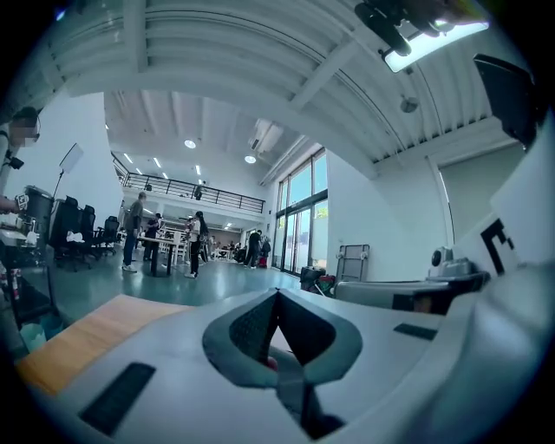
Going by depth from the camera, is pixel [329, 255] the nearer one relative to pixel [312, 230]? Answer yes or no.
Yes

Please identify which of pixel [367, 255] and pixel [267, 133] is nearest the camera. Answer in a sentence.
Pixel [367, 255] and pixel [267, 133] differ in depth, and the closer of them is pixel [367, 255].

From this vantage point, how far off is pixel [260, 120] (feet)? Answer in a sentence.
In camera coordinates, pixel [260, 120] has a depth of 13.3 ft.

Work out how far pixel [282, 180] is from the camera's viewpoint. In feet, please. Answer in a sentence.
Along the camera's viewing axis, pixel [282, 180] is 21.7 ft out.

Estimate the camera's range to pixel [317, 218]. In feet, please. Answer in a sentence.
The distance from the camera to pixel [317, 218] is 13.2 ft.

